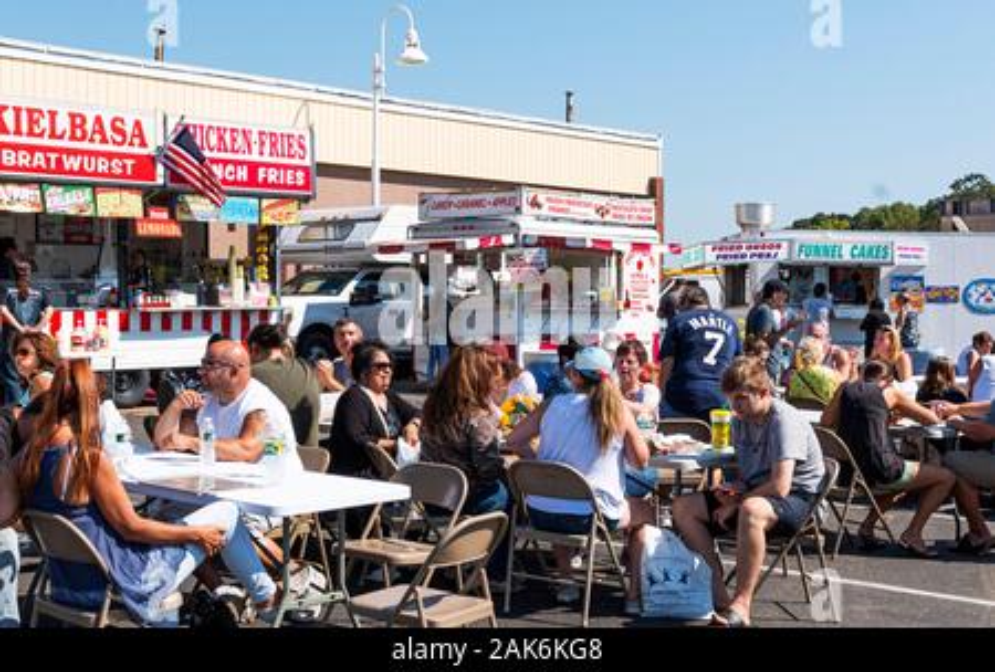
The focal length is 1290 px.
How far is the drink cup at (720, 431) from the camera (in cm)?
716.0
